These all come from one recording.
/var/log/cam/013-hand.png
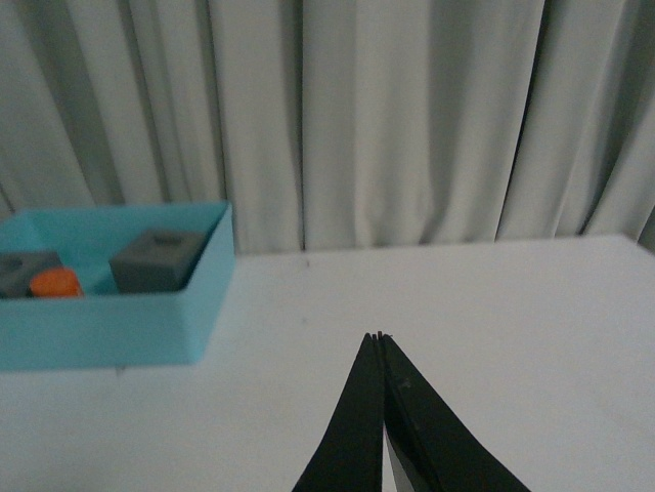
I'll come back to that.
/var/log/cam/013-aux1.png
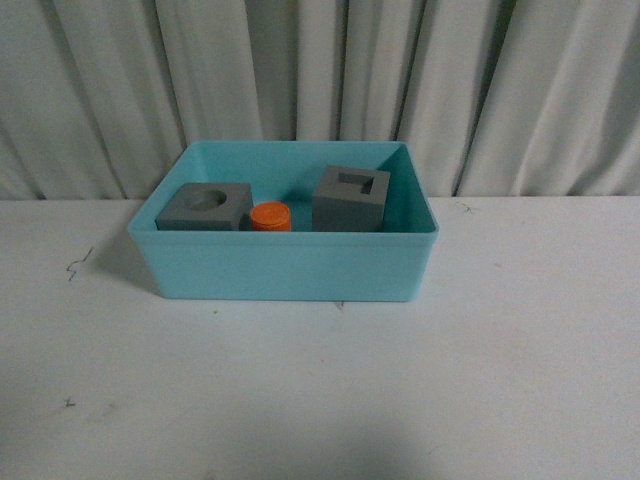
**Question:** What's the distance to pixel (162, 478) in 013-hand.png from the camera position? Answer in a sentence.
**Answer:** I'd estimate 14 in.

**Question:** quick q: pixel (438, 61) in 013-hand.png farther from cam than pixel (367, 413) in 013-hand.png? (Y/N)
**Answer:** Y

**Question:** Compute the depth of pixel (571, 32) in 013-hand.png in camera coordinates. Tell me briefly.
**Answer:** Roughly 20 in.

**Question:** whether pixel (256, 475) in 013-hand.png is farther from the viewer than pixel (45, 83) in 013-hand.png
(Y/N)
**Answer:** N

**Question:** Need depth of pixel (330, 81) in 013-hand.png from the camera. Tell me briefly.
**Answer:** Roughly 21 in.

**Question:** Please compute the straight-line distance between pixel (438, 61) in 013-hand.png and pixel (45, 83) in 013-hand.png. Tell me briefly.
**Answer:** Close to 20 in.

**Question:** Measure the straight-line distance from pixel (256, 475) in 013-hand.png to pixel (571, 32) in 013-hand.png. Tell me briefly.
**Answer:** About 24 in.

